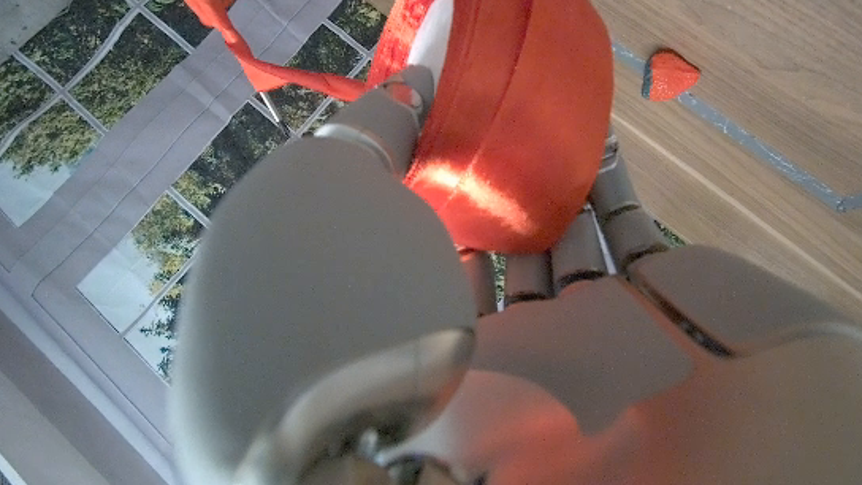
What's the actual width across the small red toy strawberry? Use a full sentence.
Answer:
The estimated width of the small red toy strawberry is 0.044 m.
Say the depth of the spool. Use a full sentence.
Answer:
The camera sees the spool at a depth of 0.095 m.
